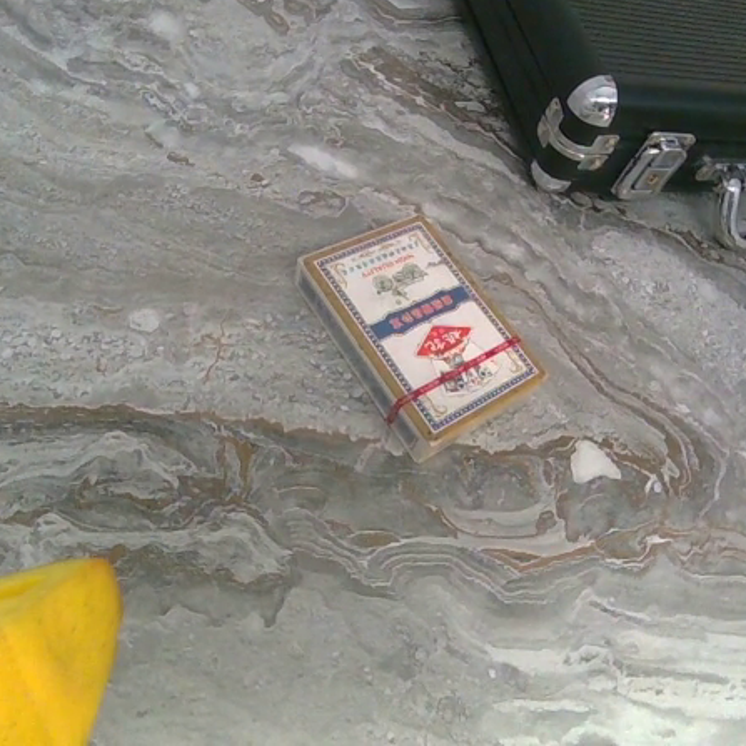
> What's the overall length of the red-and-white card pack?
8.9 cm
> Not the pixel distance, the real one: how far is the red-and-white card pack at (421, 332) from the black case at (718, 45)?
22.3 cm
